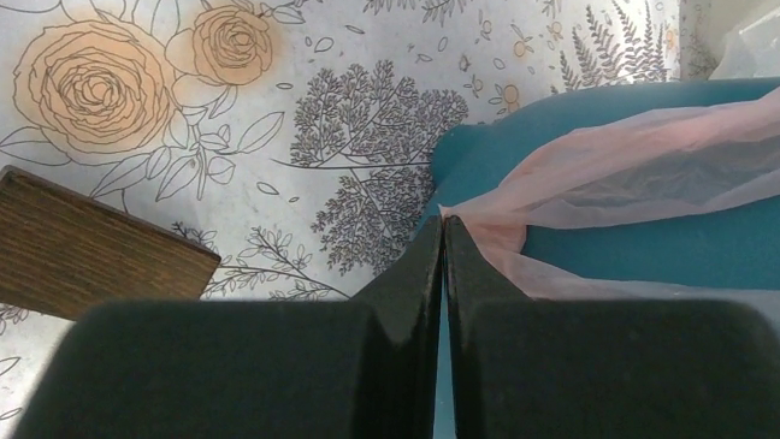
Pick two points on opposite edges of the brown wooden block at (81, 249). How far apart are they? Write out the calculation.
Actual size ~ 3.1 cm
Opposite edges: (55, 314), (100, 204)
Apparent size = sqrt((100 - 55)**2 + (314 - 204)**2) = 119 px
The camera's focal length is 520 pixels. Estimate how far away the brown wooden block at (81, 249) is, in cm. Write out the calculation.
Depth = focal length * actual size / apparent size = 520 * 3.1 / 119 = 13.5 cm
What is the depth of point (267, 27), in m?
0.18
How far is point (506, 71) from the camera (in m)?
0.26
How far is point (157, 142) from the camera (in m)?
0.16
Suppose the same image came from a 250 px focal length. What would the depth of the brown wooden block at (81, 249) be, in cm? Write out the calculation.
Depth = focal length * actual size / apparent size = 250 * 3.1 / 119 = 6.5 cm
